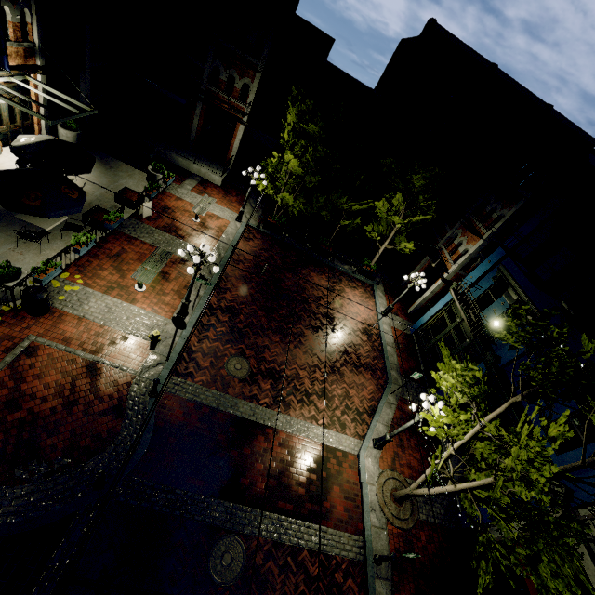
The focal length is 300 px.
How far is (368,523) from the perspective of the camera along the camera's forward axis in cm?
973

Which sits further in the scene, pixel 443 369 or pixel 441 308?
pixel 441 308

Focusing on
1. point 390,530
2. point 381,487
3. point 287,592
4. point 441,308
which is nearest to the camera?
point 287,592

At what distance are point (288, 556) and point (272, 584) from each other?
2.37ft

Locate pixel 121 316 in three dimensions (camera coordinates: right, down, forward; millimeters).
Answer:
(-6426, 695, 10852)

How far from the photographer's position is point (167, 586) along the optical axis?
6.93m

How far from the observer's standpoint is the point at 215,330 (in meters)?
12.5

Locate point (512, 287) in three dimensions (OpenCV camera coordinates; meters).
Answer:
(9.78, -0.44, 13.52)

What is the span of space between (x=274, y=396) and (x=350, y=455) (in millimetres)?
3628

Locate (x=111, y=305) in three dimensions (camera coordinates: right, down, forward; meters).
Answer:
(-6.88, 0.29, 10.98)

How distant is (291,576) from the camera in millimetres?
8047

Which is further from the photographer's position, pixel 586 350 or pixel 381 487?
pixel 381 487

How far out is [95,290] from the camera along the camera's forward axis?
1112cm

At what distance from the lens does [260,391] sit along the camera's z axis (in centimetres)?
1145

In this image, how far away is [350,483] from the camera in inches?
415

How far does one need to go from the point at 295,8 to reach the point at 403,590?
103ft

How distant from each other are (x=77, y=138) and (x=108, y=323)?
40.5 ft

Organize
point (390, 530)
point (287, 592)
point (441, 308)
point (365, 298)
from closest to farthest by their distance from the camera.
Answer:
point (287, 592), point (390, 530), point (441, 308), point (365, 298)

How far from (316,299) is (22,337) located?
40.8ft

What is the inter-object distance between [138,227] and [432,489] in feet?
52.9

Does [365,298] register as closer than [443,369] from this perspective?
No

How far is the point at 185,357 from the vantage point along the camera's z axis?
36.2 ft

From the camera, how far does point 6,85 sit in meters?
12.9
